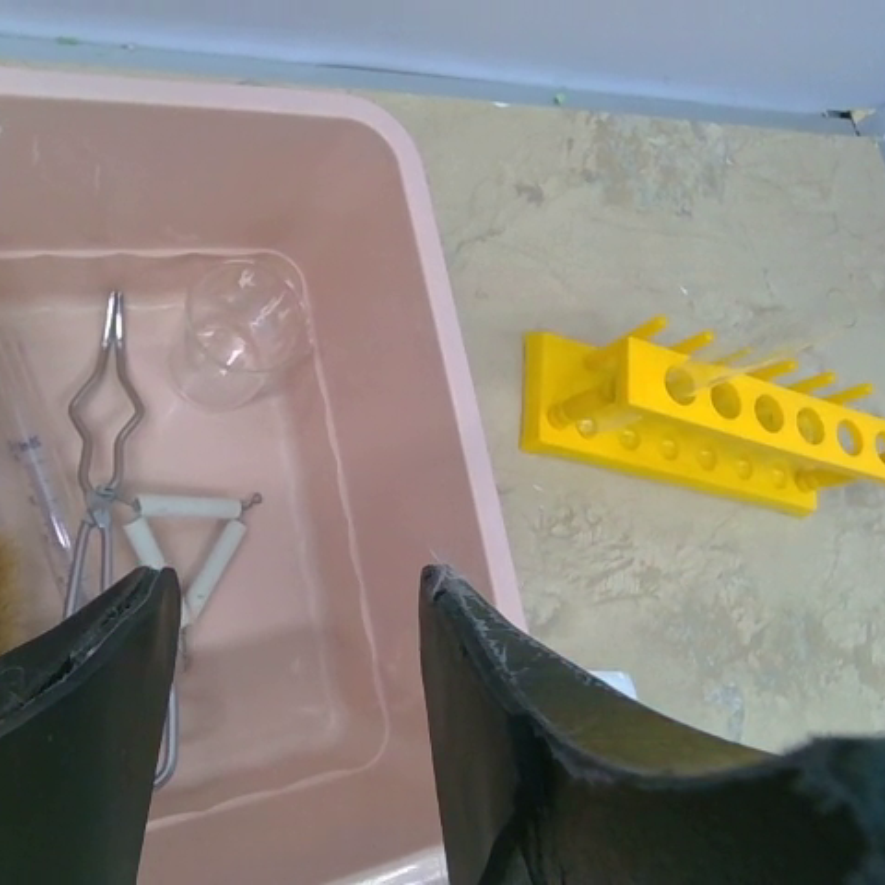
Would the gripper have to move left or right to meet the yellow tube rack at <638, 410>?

Right, I think.

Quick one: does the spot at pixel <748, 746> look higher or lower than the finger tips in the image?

The spot at pixel <748, 746> is lower in the image.

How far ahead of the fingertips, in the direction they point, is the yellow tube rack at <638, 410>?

207 mm ahead.

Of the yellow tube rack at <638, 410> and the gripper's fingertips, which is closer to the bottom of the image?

The gripper's fingertips are closer to the bottom edge than the yellow tube rack at <638, 410>.

